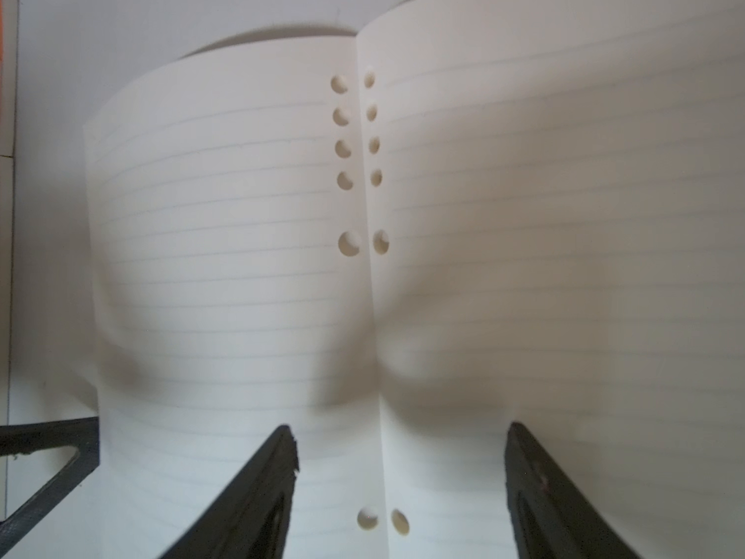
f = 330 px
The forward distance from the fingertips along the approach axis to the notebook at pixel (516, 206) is 3 cm.
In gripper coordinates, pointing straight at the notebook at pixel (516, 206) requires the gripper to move up.
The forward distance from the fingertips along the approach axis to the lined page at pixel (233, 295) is 5 cm.
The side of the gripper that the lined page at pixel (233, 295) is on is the left.
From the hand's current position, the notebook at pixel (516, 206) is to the right.
